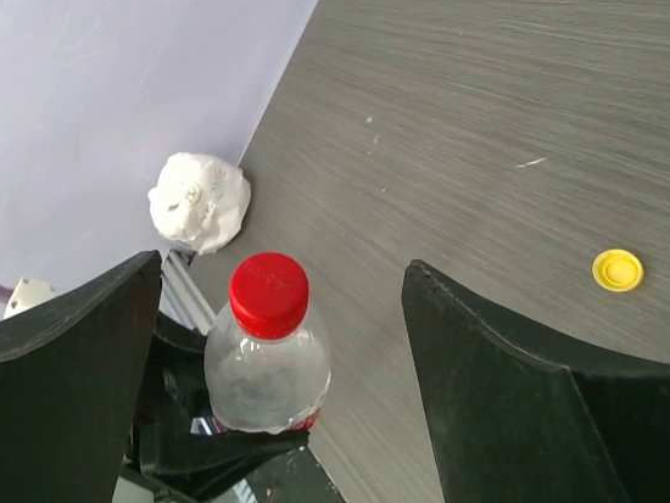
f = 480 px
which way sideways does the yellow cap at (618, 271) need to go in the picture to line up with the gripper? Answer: left
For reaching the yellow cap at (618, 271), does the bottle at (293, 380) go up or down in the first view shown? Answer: up
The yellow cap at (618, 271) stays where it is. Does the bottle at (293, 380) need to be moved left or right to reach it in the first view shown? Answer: right
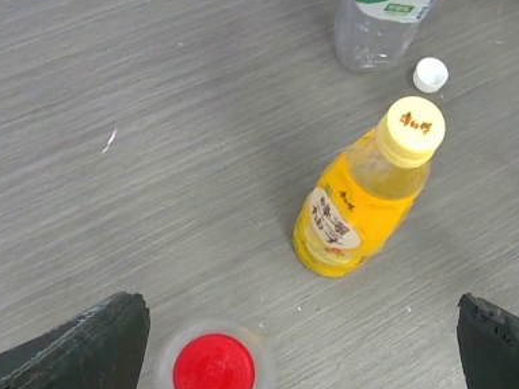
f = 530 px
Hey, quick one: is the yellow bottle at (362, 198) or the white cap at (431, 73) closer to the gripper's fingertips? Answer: yellow bottle
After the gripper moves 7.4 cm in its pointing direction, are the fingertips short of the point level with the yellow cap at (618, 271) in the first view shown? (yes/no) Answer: yes
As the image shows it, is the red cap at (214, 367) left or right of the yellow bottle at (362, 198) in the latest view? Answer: left
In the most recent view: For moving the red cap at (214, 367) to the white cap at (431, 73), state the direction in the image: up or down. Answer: up
